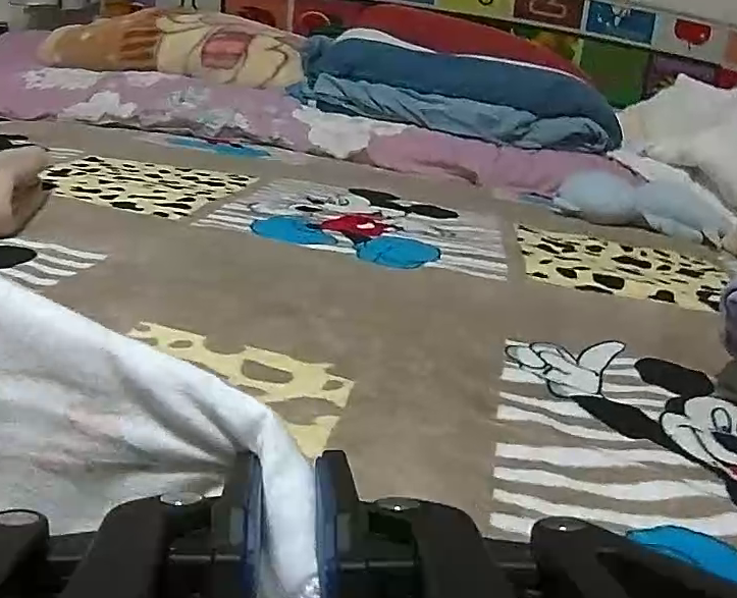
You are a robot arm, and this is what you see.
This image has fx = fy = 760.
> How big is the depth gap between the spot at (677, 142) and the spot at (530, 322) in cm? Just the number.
65.5
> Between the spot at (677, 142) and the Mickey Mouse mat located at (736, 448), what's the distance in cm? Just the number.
95.3
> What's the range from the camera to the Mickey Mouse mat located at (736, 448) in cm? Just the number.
39.4
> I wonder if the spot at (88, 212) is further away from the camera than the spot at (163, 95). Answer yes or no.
No
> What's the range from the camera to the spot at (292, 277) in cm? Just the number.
58.7
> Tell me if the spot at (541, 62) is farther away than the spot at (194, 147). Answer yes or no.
Yes
